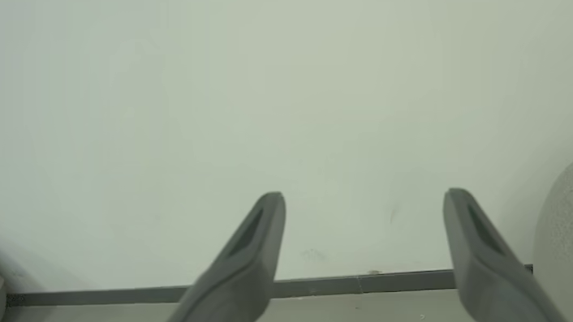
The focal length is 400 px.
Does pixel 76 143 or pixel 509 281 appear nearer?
pixel 509 281

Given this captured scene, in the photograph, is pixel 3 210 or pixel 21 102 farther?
pixel 3 210

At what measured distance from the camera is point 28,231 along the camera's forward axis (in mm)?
965

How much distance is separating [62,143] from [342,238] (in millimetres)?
527

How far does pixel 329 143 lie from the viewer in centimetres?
60.6

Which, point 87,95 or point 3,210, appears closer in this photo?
point 87,95

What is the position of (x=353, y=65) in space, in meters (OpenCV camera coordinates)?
(0.090, -0.126, 0.532)

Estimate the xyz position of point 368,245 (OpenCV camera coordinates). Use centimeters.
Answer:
(14.4, 14.7, 69.0)

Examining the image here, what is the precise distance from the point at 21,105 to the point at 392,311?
73.9cm

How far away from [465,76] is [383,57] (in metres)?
0.106

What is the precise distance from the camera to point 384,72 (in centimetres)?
52.2

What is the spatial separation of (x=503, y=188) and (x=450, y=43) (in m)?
0.229

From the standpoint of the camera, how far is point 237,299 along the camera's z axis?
0.083m

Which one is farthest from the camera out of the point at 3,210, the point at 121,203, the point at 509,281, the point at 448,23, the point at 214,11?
the point at 3,210

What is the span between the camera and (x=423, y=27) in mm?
478

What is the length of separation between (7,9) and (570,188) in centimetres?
79.1

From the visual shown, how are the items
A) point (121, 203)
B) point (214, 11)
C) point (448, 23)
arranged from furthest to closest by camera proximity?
1. point (121, 203)
2. point (214, 11)
3. point (448, 23)

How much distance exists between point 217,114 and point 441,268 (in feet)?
1.488

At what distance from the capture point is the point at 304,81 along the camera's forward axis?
1.858ft

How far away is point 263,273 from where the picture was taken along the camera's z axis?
0.297ft

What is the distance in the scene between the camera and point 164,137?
27.56 inches

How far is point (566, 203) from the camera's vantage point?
1.162ft

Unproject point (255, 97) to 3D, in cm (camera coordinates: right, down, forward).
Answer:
(-4.2, -9.2, 60.6)
